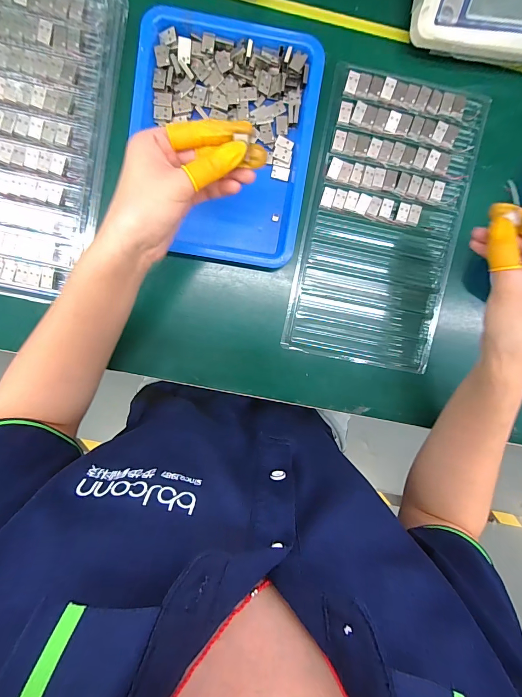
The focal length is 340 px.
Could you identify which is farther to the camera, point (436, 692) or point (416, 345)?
point (416, 345)

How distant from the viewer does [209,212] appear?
352mm

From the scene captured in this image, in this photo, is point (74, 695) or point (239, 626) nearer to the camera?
point (74, 695)

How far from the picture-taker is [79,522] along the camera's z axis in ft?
0.617

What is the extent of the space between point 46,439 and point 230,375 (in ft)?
0.591

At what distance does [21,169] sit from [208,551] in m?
0.386

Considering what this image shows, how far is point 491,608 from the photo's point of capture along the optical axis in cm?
24.3

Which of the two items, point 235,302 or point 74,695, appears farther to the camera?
point 235,302

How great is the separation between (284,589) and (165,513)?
0.079 m

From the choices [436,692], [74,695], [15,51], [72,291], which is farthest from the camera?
[15,51]

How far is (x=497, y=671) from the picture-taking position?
192 mm

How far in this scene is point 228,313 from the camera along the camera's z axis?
1.228 ft

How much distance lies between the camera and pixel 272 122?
339mm

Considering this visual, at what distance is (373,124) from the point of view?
345mm

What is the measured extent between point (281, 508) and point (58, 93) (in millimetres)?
417

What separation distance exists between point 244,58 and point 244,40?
0.013 meters

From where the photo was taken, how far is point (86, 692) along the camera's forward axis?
11.4 centimetres

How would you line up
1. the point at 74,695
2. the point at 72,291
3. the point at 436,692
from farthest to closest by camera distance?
the point at 72,291 → the point at 436,692 → the point at 74,695

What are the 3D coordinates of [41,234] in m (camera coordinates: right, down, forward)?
(-0.221, -0.115, 0.340)

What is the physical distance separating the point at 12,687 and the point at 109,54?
45.4cm

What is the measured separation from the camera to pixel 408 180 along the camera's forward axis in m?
0.352

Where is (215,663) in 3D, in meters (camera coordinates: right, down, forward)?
(-0.019, 0.132, 0.141)

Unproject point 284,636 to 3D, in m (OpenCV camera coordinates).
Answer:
(0.011, 0.135, 0.158)
